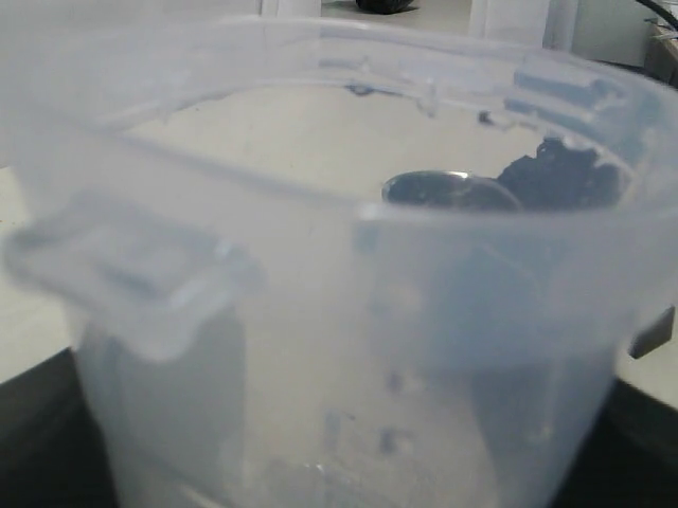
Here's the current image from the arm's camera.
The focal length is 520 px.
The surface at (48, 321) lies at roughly 267 mm from the camera.
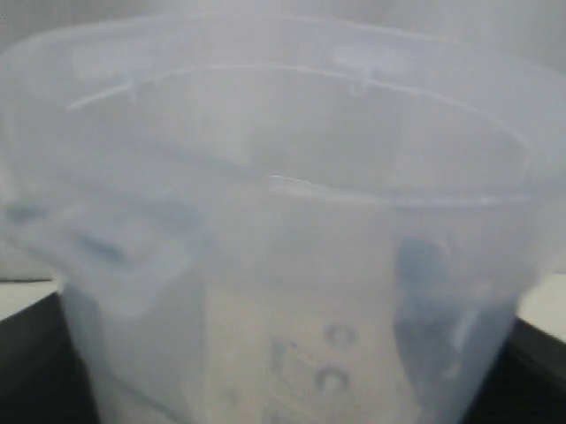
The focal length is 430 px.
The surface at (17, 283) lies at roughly 289 mm from the camera.
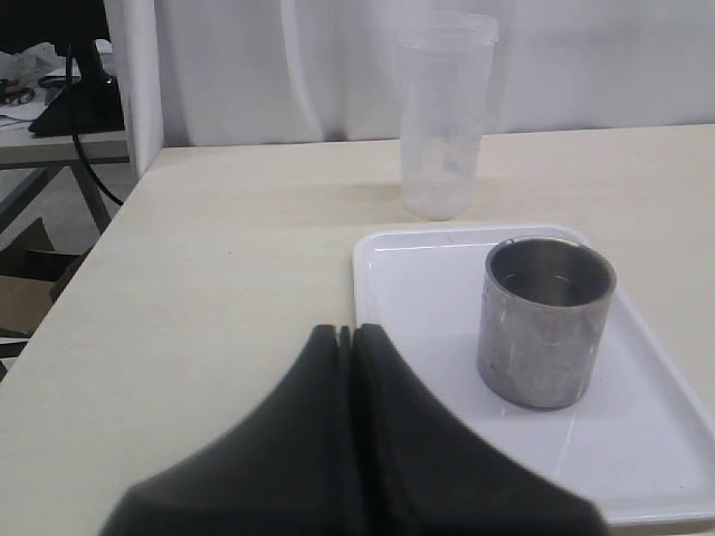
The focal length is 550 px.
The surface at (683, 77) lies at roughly 647 mm from the camera.
